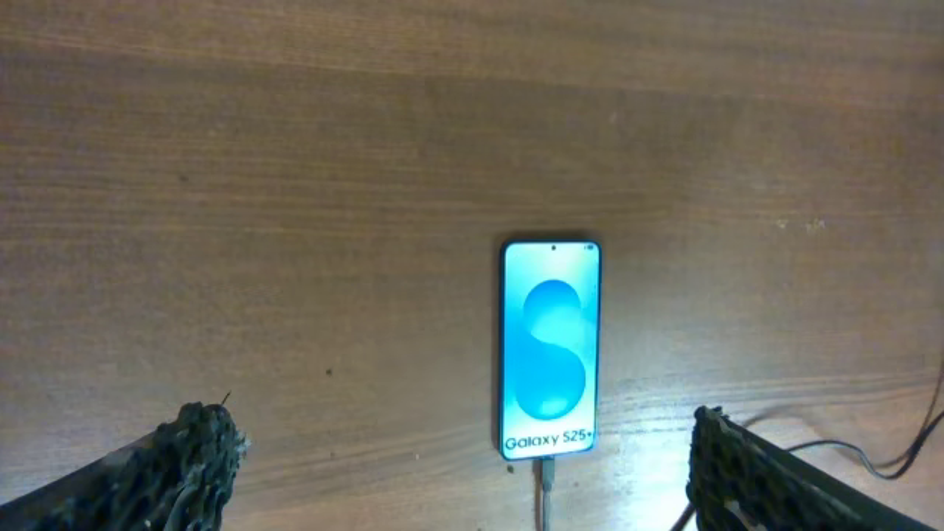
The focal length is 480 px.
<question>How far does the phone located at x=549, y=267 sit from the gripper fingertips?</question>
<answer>Something like 249 millimeters.</answer>
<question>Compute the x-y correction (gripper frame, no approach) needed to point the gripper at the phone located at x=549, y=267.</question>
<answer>You'd move 54 millimeters right and 76 millimeters down.</answer>
